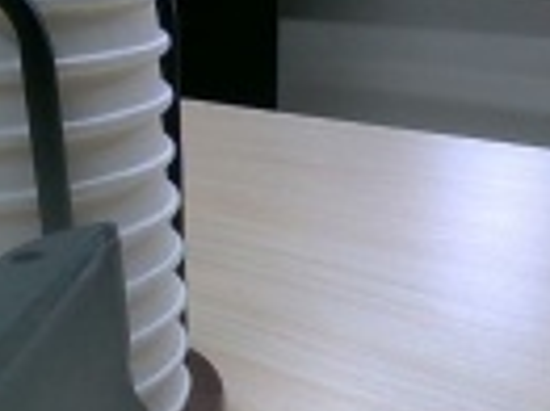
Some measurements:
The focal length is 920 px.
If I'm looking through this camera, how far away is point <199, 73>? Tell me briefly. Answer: The range from the camera to point <199, 73> is 1511 mm.
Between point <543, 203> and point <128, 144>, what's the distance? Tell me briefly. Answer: The actual distance between point <543, 203> and point <128, 144> is close to 275 mm.
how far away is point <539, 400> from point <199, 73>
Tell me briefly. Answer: Point <199, 73> and point <539, 400> sit about 1299 mm from each other.
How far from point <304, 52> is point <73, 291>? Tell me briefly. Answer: The direct distance between point <73, 291> and point <304, 52> works out to 1782 mm.
